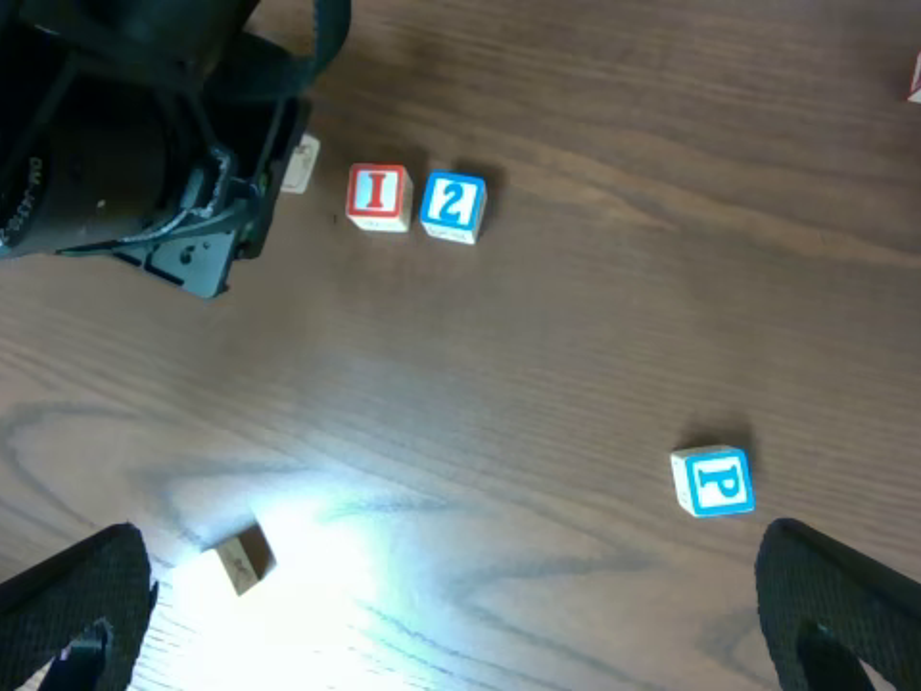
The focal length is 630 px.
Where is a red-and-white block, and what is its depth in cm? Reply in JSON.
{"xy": [378, 189], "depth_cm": 33.9}
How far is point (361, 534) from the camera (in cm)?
35.6
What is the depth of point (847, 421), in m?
0.33
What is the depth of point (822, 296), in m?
0.34
